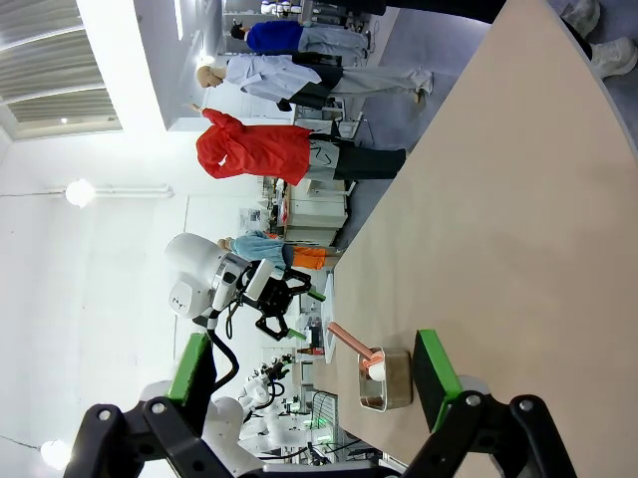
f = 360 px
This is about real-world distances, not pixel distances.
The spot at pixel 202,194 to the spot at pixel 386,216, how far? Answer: About 4.76 meters
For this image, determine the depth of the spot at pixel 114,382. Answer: About 3.86 meters
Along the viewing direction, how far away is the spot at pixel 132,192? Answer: About 4.61 meters
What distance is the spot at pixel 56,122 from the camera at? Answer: About 3.47 meters
